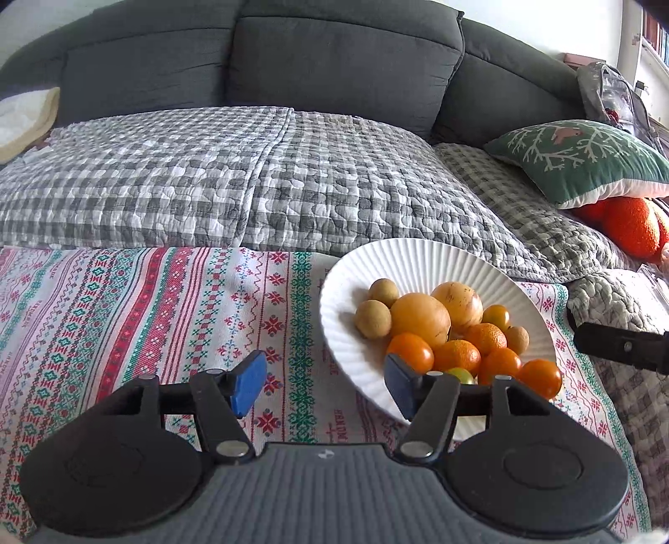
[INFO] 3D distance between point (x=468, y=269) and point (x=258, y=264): 0.21 m
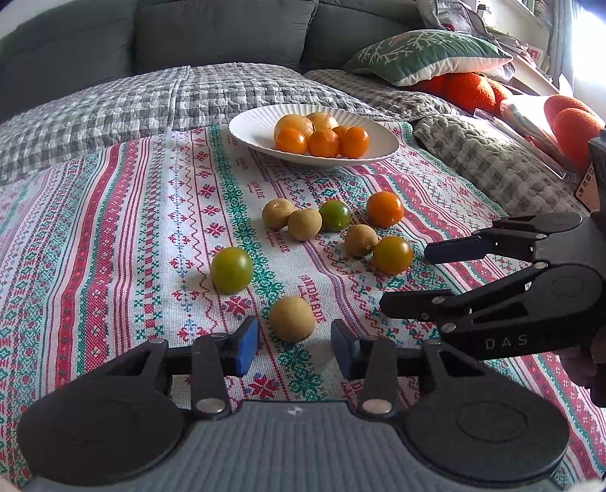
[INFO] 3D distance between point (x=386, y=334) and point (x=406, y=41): 0.68 m
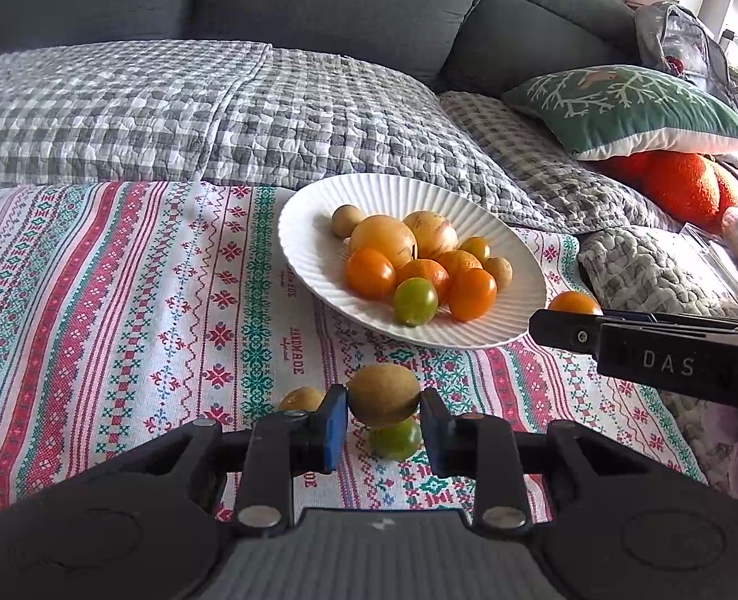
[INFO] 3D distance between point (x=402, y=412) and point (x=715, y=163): 0.78 m
